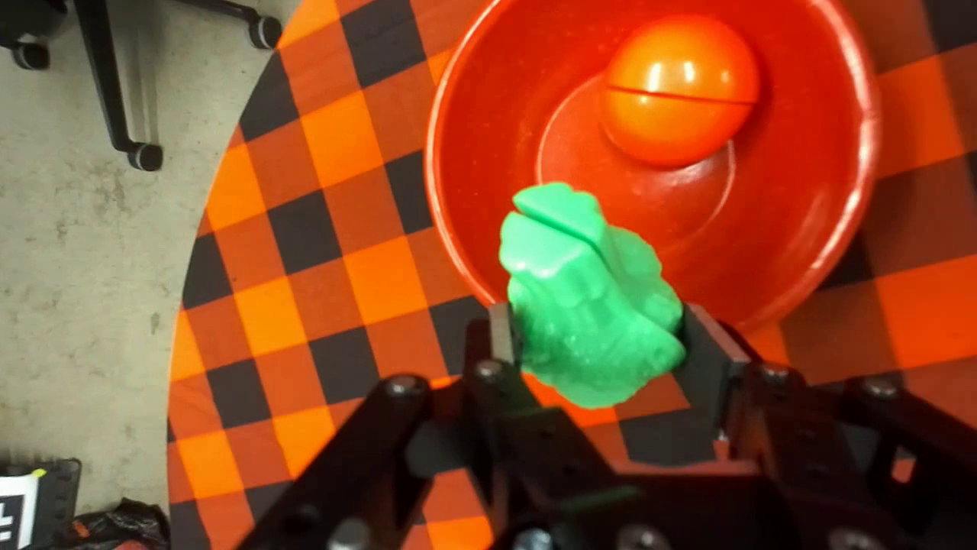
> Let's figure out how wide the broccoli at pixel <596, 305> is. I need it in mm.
44 millimetres
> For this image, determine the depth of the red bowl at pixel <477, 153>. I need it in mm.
251 millimetres
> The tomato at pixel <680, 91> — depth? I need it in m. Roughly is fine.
0.21 metres
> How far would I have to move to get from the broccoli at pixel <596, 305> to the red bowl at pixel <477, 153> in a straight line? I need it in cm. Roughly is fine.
13 centimetres
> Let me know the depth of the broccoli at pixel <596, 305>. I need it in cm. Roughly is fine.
14 centimetres
